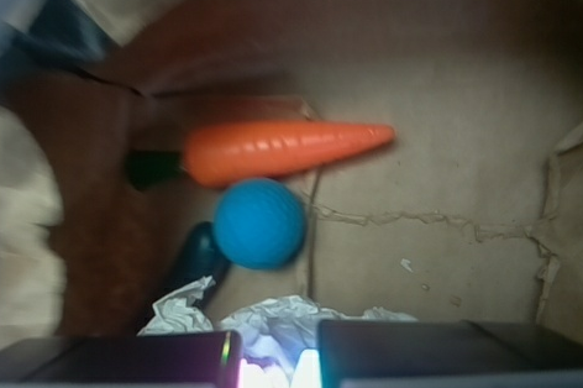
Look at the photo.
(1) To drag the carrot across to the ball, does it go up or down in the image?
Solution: down
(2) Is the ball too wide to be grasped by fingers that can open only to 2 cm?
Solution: yes
